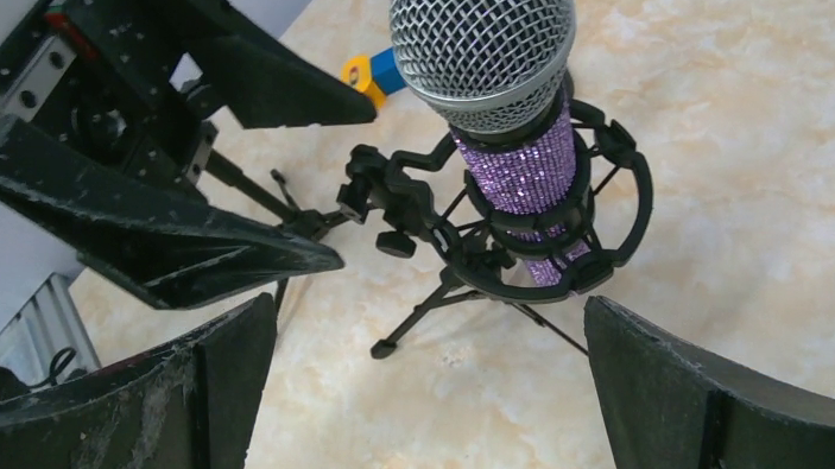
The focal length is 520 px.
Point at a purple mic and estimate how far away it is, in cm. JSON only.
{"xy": [482, 13], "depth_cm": 12.5}
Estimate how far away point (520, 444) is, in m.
0.346
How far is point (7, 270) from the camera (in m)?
0.682
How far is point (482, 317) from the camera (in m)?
0.401
